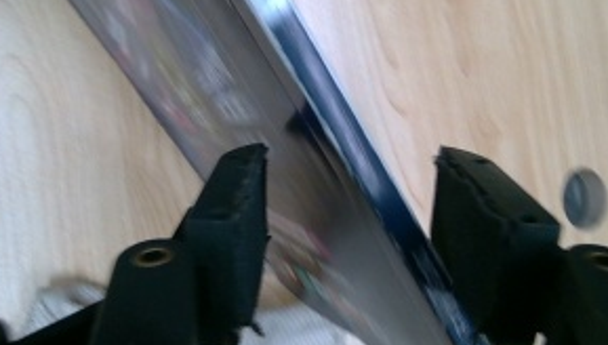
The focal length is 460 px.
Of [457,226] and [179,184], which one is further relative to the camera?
[179,184]

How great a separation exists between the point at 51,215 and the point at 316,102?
197 mm

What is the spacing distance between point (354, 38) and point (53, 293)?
0.753 ft

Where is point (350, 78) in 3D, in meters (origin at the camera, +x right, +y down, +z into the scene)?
(0.030, -0.061, 0.297)

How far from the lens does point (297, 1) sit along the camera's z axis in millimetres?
288

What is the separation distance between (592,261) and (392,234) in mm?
34

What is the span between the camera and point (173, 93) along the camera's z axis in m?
0.19

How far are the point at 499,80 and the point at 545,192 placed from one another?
0.09 metres

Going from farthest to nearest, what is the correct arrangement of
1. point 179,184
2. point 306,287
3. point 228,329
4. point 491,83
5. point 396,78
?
point 491,83 → point 396,78 → point 179,184 → point 306,287 → point 228,329

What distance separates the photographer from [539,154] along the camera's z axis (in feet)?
1.14

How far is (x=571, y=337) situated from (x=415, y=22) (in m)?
0.29

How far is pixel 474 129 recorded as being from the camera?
32.8cm

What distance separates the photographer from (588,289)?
0.06 metres

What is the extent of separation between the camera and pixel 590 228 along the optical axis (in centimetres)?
36.0

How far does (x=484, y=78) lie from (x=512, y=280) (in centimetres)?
29.2

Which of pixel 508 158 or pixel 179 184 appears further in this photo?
pixel 508 158

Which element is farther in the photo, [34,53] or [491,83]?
[491,83]

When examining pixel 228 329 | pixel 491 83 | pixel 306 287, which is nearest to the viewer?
pixel 228 329

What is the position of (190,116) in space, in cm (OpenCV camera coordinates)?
(-4.8, -2.4, 19.6)

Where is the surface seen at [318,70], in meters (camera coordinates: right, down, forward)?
(0.003, -0.022, 0.098)

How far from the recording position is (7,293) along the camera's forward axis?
0.752 feet

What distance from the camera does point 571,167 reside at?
0.36 m

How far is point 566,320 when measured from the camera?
65 millimetres
